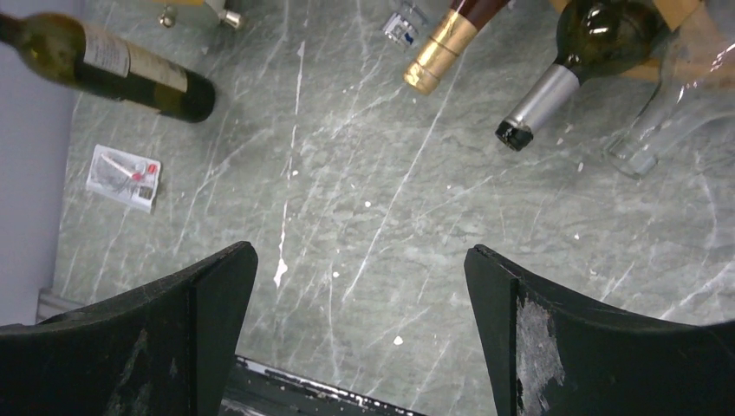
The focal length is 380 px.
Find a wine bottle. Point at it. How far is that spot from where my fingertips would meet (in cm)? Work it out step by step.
Where the fingertips would meet: pixel (359, 253), depth ~ 14.9 cm
Wine bottle: pixel (432, 64), depth ~ 28.7 cm
Forward = object depth - fingertip depth = 28.7 - 14.9 = 13.8 cm
Right of the fingertips ~ 5.1 cm
Down from the fingertips ~ -12.7 cm
Distance = sqrt(forward**2 + right**2 + down**2) = sqrt(13.8**2 + 5.1**2 + (-12.7)**2) = 19.4 cm
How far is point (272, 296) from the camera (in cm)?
49.4
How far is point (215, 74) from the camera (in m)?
0.557
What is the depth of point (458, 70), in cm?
41.4
